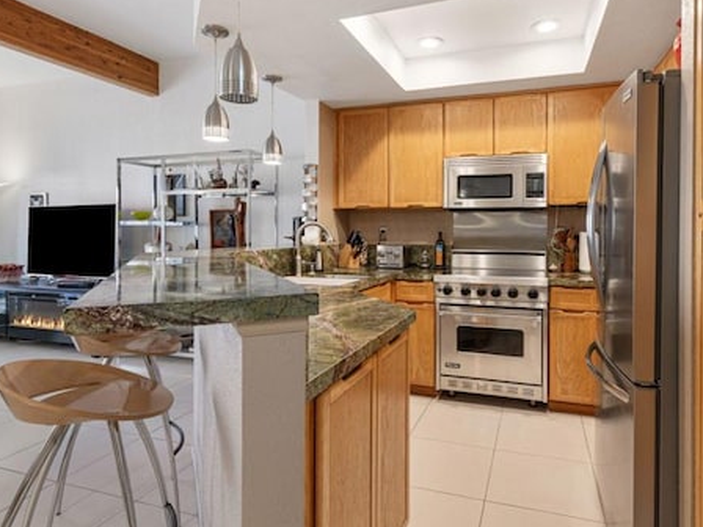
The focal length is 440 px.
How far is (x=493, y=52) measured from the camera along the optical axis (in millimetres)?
3162

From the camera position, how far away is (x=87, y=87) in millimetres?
5487

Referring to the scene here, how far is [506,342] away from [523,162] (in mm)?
1375

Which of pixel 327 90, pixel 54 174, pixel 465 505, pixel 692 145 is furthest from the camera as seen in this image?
pixel 54 174

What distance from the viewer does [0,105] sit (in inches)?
237

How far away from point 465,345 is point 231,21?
2.52 m

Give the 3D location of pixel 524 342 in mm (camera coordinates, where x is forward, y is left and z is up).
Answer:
(3000, -1215, -549)

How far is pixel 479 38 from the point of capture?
3.04 metres

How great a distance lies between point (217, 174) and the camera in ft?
14.5

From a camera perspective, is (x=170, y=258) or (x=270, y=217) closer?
(x=170, y=258)

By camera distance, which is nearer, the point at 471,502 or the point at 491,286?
the point at 471,502

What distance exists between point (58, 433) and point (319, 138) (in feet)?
9.53

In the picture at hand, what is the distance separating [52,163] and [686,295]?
6565mm

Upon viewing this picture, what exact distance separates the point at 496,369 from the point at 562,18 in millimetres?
2391

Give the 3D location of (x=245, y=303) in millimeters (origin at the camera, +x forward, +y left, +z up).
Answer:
(831, 188, -71)

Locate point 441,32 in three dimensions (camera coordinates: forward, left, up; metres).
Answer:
(2.97, -0.63, 1.60)

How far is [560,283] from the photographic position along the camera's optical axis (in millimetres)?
2907

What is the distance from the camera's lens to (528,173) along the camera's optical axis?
129 inches

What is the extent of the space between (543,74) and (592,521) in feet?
8.89

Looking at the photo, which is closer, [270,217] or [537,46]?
[537,46]

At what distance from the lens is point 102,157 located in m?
5.43

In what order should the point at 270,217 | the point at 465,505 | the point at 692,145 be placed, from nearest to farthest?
the point at 692,145 → the point at 465,505 → the point at 270,217

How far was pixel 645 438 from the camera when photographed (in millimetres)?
1472
